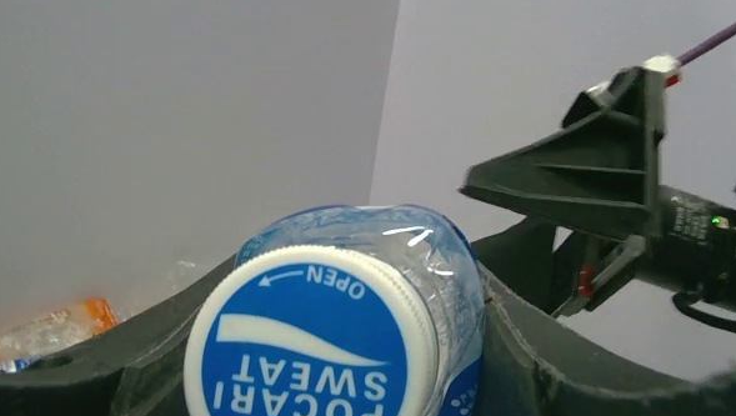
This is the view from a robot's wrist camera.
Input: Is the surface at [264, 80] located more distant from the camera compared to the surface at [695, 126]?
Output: yes
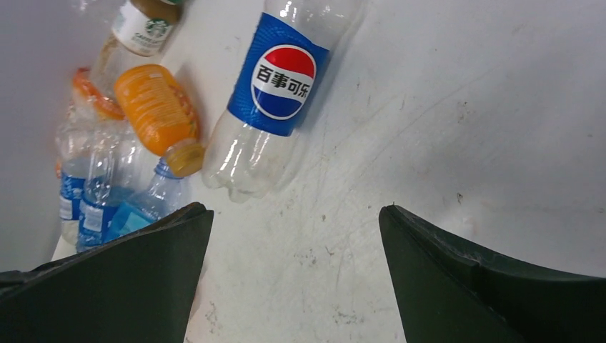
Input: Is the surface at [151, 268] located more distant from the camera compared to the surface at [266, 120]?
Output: no
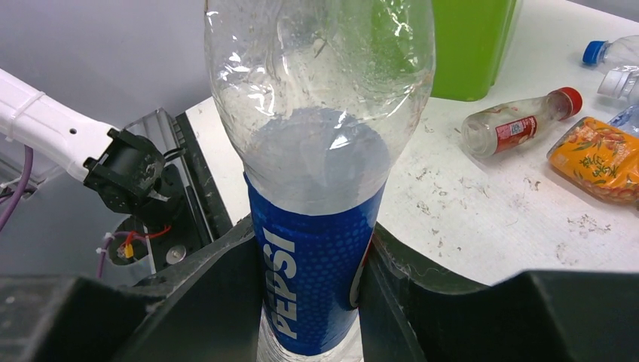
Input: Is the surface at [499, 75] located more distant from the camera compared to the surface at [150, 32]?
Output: no
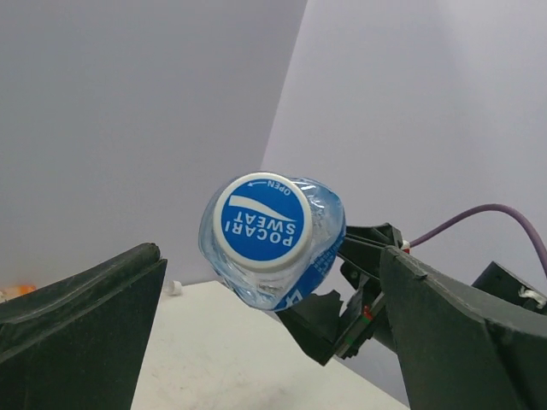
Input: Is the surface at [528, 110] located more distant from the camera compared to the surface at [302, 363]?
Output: no
